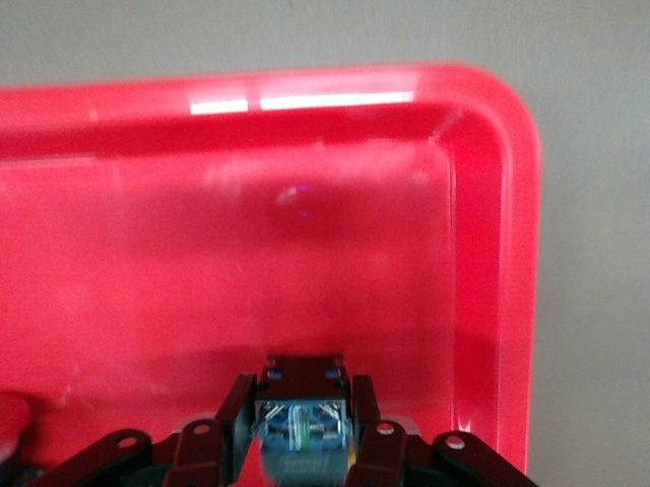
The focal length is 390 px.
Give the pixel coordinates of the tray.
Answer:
x=306, y=204
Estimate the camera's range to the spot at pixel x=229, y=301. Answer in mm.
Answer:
Approx. 178 millimetres.
